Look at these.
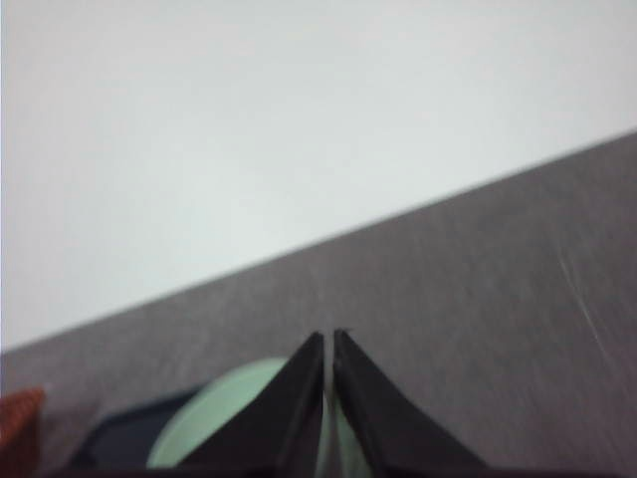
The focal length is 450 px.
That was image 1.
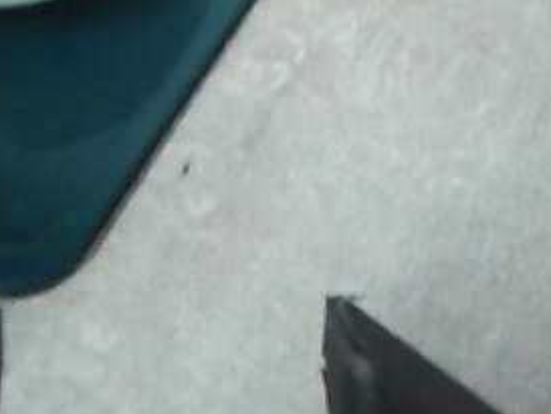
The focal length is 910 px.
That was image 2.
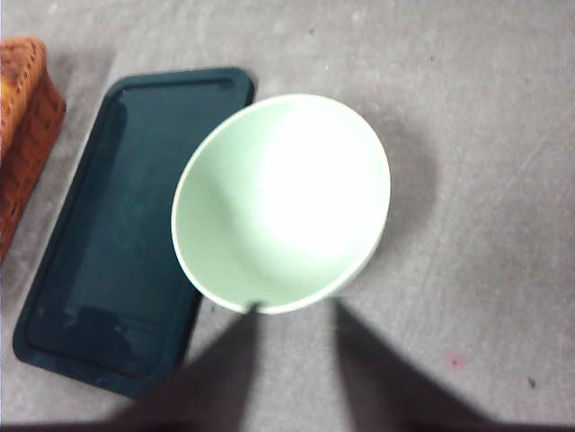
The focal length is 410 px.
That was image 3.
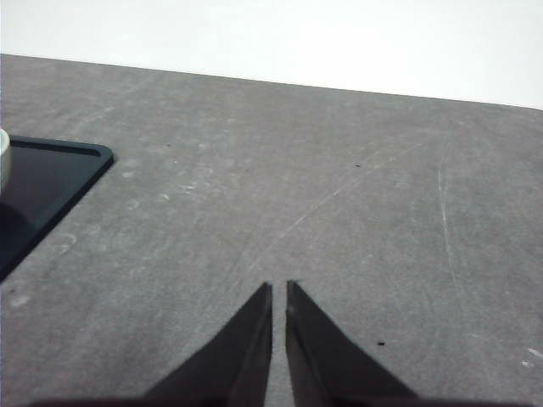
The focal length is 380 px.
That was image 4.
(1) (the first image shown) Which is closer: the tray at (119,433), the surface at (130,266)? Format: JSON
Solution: {"answer": "tray at (119,433)"}
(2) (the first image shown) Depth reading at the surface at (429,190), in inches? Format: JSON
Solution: {"answer_in": 29.0}
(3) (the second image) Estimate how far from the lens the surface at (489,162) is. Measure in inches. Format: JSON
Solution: {"answer_in": 11.7}
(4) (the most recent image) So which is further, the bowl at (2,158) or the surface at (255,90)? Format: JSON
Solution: {"answer": "surface at (255,90)"}
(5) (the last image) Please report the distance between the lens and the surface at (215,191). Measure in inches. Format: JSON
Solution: {"answer_in": 15.2}
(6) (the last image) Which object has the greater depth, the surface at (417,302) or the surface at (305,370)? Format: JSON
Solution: {"answer": "surface at (417,302)"}
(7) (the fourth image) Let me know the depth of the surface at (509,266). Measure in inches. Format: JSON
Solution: {"answer_in": 12.8}
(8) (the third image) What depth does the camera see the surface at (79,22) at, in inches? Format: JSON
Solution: {"answer_in": 18.9}
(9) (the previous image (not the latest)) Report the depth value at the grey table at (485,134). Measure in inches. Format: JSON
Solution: {"answer_in": 10.3}
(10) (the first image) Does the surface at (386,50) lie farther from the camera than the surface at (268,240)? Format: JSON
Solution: {"answer": false}
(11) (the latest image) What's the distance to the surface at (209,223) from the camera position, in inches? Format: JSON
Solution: {"answer_in": 13.4}
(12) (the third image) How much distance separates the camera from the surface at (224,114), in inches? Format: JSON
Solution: {"answer_in": 13.5}
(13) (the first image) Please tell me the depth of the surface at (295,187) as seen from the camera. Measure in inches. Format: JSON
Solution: {"answer_in": 29.1}
